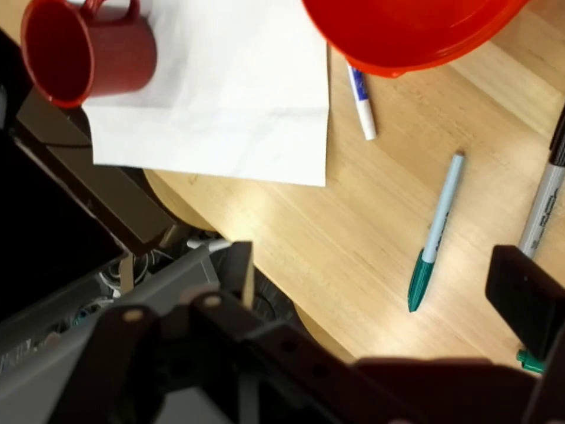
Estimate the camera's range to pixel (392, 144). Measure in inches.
13.3 inches
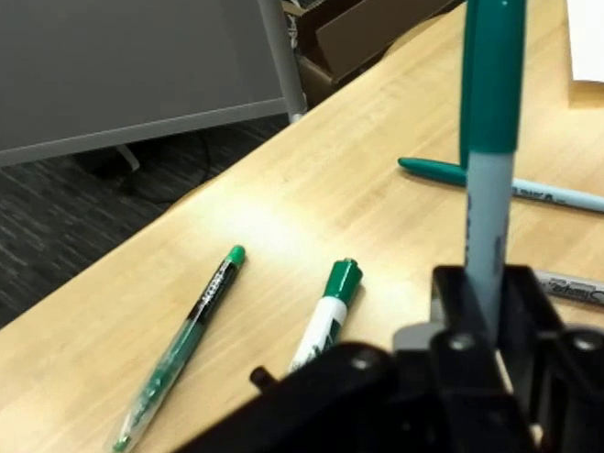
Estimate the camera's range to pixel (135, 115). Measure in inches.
64.6 inches
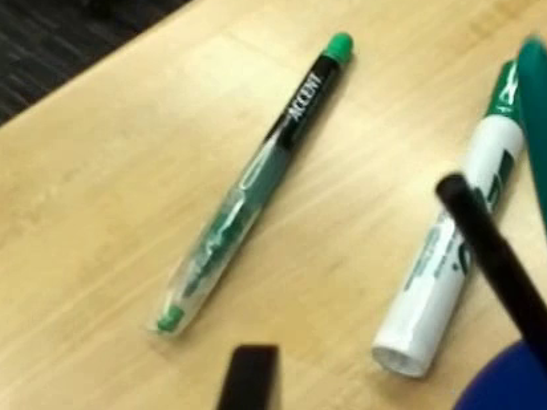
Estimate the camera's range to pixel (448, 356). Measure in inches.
11.8 inches
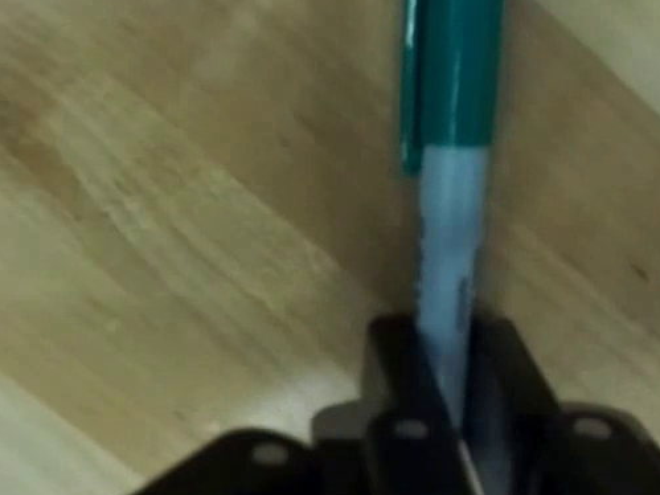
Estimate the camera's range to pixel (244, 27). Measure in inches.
6.4 inches
